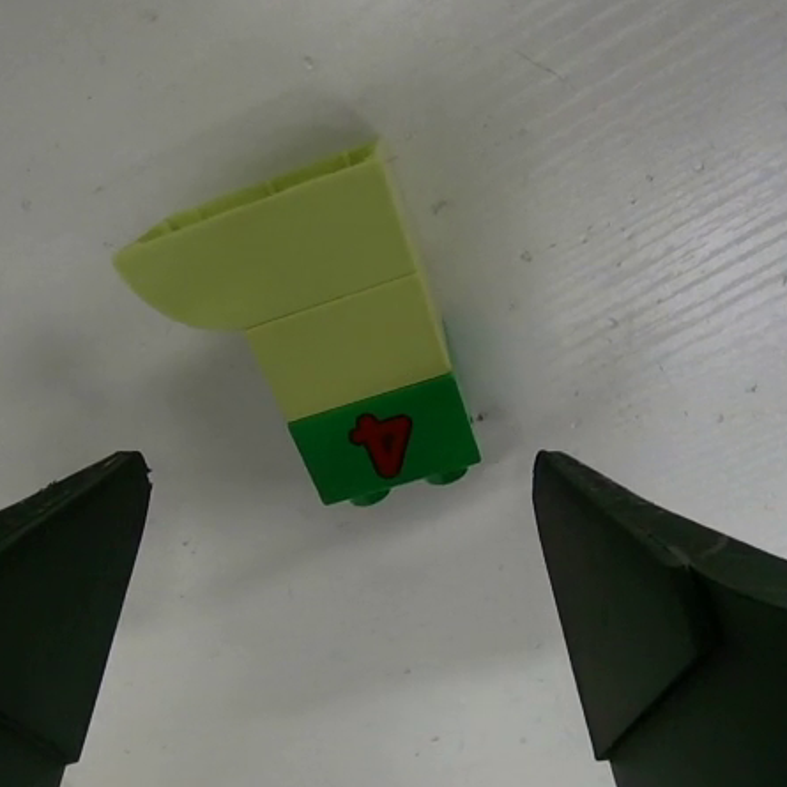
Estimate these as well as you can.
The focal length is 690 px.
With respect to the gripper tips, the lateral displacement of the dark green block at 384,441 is 0.010 m to the right.
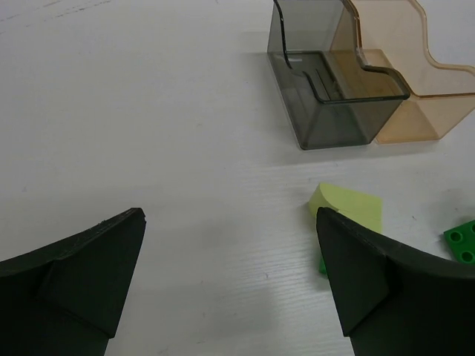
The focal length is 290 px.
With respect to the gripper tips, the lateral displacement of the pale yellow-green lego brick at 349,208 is 0.085 m to the right.
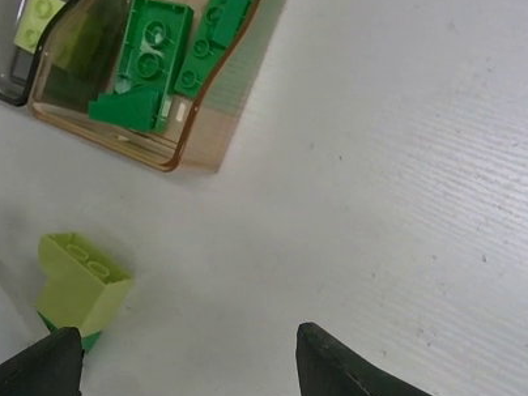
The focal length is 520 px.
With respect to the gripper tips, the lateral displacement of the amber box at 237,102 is 0.021 m to the right.
